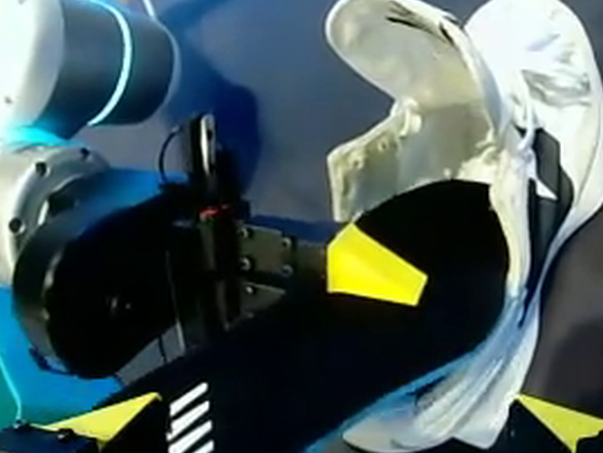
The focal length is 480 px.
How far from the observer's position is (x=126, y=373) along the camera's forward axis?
1.548ft

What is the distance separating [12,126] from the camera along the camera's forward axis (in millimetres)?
258

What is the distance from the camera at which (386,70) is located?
19.7 cm

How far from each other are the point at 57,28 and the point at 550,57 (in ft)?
0.94

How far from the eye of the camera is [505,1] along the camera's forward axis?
9.91 inches

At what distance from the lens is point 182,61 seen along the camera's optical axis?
62.1cm

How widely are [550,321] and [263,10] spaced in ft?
1.55

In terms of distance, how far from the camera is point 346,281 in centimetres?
17.9

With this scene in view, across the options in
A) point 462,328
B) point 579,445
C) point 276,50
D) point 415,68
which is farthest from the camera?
point 276,50

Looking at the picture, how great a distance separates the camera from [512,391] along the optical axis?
227 millimetres

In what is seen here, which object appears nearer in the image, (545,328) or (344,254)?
(344,254)

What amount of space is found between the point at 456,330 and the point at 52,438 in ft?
0.43

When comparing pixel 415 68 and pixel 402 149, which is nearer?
pixel 415 68

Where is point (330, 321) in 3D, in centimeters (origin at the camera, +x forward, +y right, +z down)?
(16.5, 1.0, 3.4)

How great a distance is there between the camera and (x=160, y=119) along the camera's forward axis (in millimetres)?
601

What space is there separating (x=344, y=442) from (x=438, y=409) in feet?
0.44

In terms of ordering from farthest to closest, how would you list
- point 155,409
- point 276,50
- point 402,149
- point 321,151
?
point 276,50 > point 321,151 > point 402,149 > point 155,409

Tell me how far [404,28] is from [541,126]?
9.2 cm

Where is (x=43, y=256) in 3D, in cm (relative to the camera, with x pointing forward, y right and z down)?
(16.1, -9.8, 1.1)

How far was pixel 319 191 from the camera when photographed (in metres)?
0.38

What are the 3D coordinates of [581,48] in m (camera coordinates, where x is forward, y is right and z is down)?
(0.221, 0.157, -0.102)

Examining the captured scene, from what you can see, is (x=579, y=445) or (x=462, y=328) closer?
(x=579, y=445)

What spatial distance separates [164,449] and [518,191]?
0.16 m
